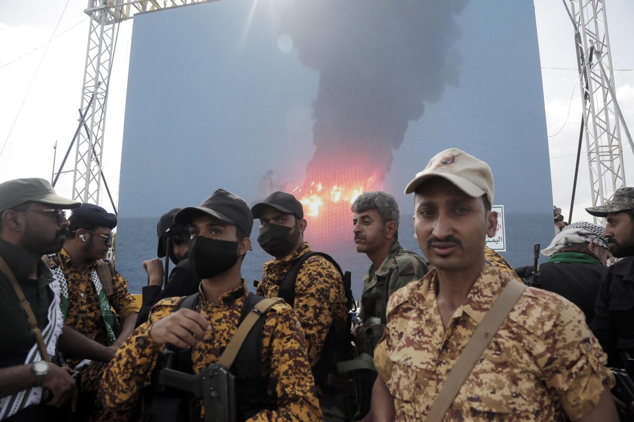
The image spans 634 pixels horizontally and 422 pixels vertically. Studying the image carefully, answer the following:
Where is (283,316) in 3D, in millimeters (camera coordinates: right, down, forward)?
(-149, 470, 1675)

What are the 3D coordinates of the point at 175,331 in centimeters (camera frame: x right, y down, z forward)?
(-56, 48, 150)

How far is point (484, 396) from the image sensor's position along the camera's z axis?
1094 millimetres

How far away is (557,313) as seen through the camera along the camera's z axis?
1.12 metres

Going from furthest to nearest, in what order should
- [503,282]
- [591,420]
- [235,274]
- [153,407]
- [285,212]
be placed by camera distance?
[285,212] > [235,274] > [153,407] > [503,282] > [591,420]

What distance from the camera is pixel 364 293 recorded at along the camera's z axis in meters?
2.79

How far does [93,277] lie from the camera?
2967mm

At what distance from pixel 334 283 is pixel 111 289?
1.96 metres

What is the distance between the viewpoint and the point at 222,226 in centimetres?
188

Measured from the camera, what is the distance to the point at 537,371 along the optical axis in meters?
1.08

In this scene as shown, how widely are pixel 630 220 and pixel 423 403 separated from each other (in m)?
2.23

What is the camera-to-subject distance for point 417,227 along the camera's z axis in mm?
1378

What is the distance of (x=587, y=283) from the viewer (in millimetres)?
2756

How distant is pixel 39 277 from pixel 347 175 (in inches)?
339

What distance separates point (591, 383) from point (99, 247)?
3.15m

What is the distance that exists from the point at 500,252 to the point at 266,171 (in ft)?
21.6

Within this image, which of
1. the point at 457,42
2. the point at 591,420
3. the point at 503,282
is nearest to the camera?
the point at 591,420

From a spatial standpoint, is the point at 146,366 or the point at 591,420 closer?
the point at 591,420

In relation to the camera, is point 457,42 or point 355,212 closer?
point 355,212

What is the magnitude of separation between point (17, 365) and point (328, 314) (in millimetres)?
1583

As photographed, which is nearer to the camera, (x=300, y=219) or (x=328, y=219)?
(x=300, y=219)

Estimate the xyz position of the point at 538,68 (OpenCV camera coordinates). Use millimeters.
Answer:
(5585, -3588, 9516)

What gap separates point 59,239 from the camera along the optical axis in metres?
2.22
